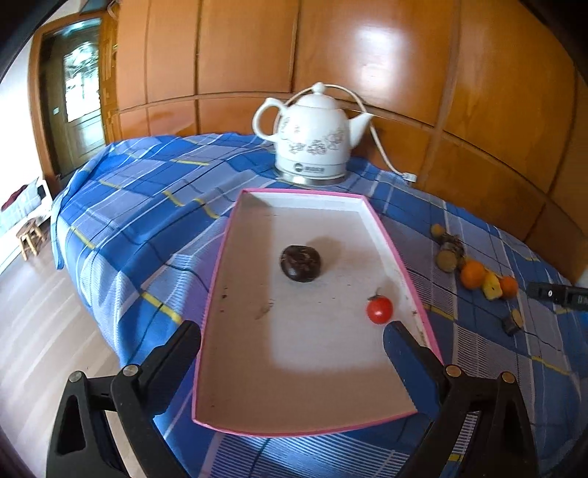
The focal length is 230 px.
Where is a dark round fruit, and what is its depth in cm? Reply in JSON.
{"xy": [300, 263], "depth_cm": 21.7}
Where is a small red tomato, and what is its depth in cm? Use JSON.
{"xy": [379, 310], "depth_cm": 18.9}
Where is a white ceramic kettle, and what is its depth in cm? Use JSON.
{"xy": [312, 142], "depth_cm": 35.6}
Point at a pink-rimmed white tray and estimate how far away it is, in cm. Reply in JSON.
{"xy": [397, 257], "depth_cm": 23.2}
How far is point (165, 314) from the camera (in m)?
0.189
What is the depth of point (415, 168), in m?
0.474
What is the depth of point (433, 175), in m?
0.457
